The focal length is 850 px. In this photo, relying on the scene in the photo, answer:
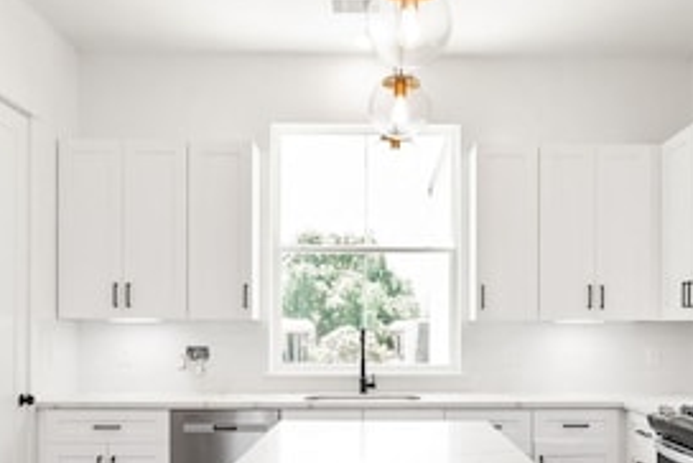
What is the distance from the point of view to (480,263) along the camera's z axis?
510 centimetres

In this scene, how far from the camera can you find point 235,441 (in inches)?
184

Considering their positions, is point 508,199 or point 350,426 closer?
point 350,426

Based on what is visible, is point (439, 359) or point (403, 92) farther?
point (439, 359)

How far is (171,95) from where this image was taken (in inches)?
220

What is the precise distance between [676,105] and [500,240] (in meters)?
1.51

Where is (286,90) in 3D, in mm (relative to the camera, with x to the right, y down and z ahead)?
(-372, -879, 5565)

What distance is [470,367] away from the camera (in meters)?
5.35

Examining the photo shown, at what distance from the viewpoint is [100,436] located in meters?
4.71

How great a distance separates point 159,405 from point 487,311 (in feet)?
6.53

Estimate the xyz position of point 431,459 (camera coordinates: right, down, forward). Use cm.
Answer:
(25, 67, 243)

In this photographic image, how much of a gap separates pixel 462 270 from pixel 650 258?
113 centimetres

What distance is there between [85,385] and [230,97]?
6.71 ft

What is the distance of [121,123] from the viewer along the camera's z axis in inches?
220

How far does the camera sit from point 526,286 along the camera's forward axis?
5065 mm

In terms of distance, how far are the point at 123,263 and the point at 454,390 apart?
2.17 m

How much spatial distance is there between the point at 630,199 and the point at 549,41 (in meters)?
1.07

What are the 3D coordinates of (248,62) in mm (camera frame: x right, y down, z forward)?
(-614, -1053, 5586)

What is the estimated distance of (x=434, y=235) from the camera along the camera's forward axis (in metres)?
5.48

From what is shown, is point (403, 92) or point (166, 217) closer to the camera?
point (403, 92)

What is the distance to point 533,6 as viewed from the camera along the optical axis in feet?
15.4
